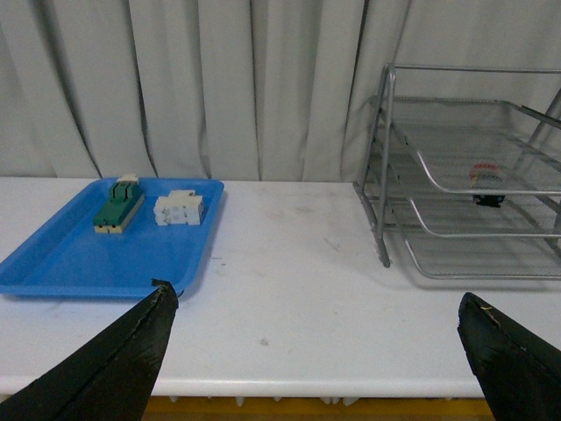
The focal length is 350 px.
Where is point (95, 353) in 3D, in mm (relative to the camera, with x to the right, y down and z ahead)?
(-38, 28, 71)

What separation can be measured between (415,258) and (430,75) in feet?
1.141

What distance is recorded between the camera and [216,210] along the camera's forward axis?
626 millimetres

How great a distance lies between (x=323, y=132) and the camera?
0.693 metres

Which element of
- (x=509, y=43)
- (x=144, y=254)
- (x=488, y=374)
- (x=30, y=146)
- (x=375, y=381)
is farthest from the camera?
(x=30, y=146)

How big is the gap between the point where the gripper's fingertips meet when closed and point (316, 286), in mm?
401

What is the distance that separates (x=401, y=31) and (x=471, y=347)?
63.8cm

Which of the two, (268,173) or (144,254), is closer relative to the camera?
(144,254)

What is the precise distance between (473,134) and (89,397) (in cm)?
76.6

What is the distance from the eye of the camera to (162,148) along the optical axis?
726mm

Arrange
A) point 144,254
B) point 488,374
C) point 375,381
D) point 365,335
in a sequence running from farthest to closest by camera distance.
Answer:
1. point 144,254
2. point 365,335
3. point 375,381
4. point 488,374

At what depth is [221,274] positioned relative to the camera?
511 millimetres

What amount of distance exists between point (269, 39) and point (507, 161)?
0.478 m

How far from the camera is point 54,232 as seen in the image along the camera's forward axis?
22.13 inches

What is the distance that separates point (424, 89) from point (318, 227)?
321 millimetres

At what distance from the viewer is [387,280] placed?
1.640 feet

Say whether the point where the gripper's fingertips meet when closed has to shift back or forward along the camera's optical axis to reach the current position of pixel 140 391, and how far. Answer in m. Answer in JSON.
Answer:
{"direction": "back", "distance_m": 0.020}

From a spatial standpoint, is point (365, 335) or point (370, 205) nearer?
point (365, 335)

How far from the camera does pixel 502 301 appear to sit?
1.530ft

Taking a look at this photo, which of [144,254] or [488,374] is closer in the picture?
[488,374]

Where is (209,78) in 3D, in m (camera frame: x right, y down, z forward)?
(-0.130, -0.250, 0.635)

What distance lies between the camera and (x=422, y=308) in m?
0.454

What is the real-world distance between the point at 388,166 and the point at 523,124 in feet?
1.065

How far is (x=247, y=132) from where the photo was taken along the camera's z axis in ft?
2.305

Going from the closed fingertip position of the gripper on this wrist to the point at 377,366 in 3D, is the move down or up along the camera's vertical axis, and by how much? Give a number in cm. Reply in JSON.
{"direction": "down", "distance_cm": 14.3}

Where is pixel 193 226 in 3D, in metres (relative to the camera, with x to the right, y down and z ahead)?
(-0.153, 0.019, 0.616)

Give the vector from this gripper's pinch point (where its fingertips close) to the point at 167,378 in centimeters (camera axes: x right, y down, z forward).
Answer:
(-12.6, 14.8, 26.0)
